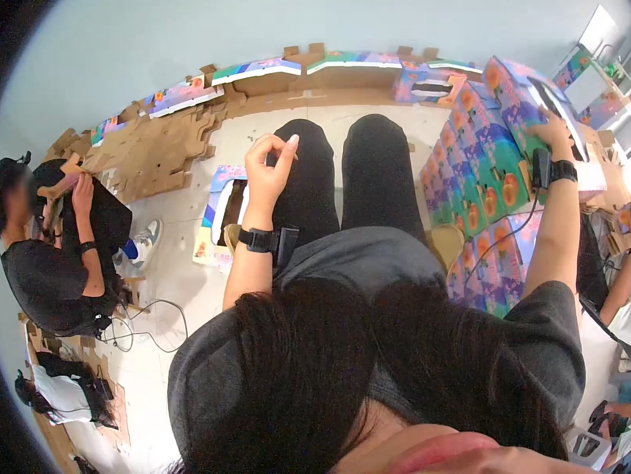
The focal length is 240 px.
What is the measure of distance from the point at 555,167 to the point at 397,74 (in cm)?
105.8

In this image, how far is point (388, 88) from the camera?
3.696 ft

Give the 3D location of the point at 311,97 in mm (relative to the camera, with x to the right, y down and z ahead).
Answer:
(-44, -809, 1240)

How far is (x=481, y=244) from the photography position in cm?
60.0

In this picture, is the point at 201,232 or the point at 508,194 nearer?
the point at 508,194

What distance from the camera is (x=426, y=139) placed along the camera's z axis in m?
1.164

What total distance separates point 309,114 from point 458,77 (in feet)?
2.855

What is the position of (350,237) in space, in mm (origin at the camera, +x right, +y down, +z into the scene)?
(65, 1, 445)

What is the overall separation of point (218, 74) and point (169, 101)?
420mm

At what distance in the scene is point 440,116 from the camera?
1.131m

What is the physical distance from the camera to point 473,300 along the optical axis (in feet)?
2.114

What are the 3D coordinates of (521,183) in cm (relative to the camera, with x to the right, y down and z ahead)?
(46.0, -12.3, 38.8)

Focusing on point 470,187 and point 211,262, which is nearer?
point 470,187

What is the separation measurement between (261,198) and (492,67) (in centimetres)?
62.6

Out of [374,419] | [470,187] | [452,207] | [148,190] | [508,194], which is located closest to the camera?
[374,419]

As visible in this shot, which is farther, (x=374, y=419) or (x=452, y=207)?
(x=452, y=207)

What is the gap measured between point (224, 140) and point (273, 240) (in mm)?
1045

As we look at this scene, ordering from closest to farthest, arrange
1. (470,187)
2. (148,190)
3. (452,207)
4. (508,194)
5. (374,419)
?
(374,419), (508,194), (470,187), (452,207), (148,190)

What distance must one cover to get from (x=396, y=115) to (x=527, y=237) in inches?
40.95

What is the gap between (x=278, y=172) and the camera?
0.336 m

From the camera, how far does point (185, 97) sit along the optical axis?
1133 mm

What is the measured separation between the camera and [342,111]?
1.196m

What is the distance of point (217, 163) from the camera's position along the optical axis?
1.145 meters
